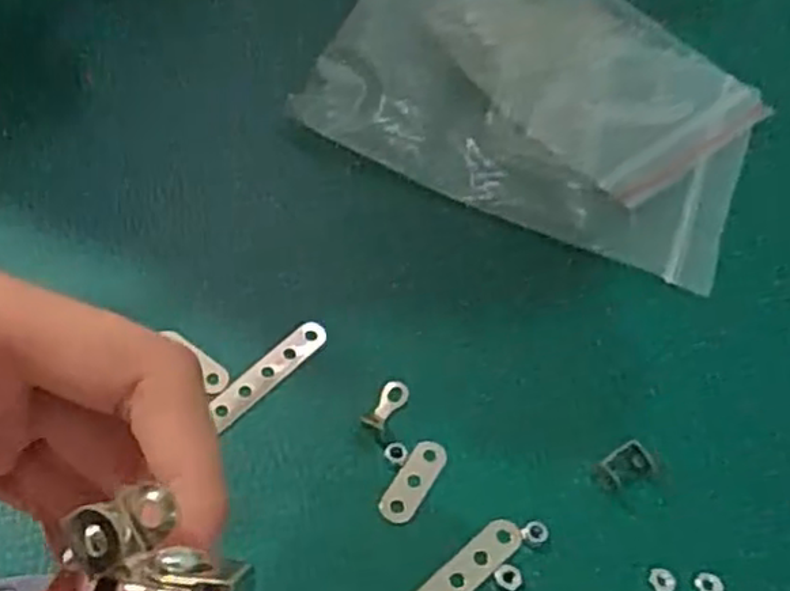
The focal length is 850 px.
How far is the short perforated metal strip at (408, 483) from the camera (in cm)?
25.4
